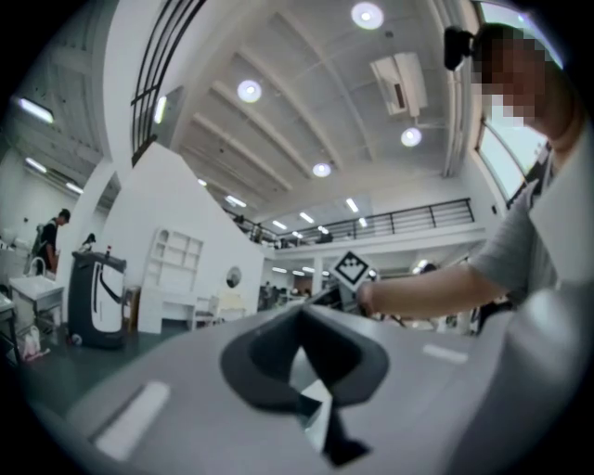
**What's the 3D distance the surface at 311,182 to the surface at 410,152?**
4.46 m

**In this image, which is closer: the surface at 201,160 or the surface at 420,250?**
the surface at 420,250

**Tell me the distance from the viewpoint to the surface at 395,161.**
4.21 m

